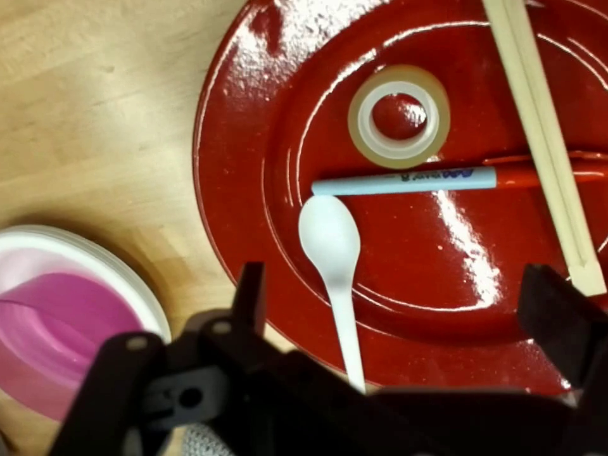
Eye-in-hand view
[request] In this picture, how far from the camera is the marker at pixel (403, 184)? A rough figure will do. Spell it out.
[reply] Twenty-three centimetres.
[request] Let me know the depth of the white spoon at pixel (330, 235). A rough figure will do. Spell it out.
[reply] Twenty-six centimetres.
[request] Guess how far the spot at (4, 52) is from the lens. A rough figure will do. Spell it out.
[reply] Twenty-six centimetres.
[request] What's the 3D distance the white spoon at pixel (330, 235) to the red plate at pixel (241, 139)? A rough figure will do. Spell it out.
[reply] Seven centimetres.
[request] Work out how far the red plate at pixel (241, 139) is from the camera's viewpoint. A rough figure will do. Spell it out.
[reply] Twenty-three centimetres.
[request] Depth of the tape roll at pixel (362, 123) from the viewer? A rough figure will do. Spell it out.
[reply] Twenty-two centimetres.
